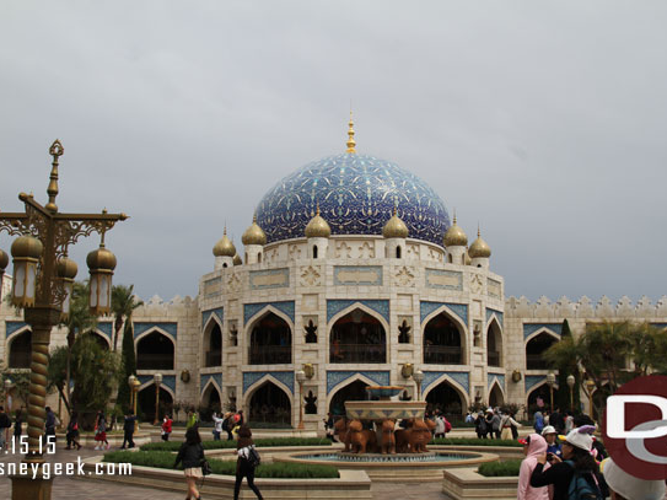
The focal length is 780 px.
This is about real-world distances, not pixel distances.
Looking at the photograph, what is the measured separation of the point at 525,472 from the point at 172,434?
22.6 metres

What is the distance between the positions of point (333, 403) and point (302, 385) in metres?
2.46

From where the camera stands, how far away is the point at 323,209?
3304cm

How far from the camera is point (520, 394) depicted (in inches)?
1337

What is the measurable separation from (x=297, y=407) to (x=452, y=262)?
9.18 m

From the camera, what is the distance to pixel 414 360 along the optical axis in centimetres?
2891

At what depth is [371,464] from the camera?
1461 cm

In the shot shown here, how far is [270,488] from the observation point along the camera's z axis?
11.2 metres

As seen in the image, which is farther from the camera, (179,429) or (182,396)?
(182,396)

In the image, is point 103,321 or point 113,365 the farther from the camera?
point 103,321

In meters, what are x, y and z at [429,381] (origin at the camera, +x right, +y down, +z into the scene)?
(3.61, 4.95, 29.23)

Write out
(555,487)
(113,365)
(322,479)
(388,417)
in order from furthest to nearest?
(113,365) → (388,417) → (322,479) → (555,487)

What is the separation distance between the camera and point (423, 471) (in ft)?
47.3

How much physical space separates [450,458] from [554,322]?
63.6 feet

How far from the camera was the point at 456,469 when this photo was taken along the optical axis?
1263 centimetres

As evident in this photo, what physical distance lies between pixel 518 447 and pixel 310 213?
673 inches

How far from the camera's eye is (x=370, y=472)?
47.1 feet

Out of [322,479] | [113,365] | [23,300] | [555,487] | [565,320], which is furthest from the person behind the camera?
[565,320]

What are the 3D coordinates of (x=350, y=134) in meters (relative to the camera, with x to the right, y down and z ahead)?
(0.85, -5.68, 38.18)

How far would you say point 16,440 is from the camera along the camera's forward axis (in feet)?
70.4

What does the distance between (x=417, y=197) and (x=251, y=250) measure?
7.64 metres

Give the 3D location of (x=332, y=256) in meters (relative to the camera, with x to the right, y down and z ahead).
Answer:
(-0.05, 0.26, 32.47)

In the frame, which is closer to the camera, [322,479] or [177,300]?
[322,479]
